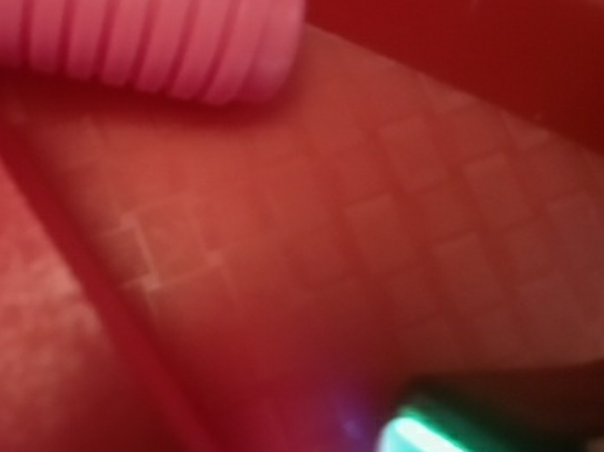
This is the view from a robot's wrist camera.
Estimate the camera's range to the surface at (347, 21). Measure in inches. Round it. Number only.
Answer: 3
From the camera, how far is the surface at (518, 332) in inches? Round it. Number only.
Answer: 3
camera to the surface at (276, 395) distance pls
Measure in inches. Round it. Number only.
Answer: 3
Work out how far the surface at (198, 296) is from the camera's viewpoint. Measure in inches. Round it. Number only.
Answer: 3
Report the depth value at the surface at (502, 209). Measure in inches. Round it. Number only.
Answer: 3
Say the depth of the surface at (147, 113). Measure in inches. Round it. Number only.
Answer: 3
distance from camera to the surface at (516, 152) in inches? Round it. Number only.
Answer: 3
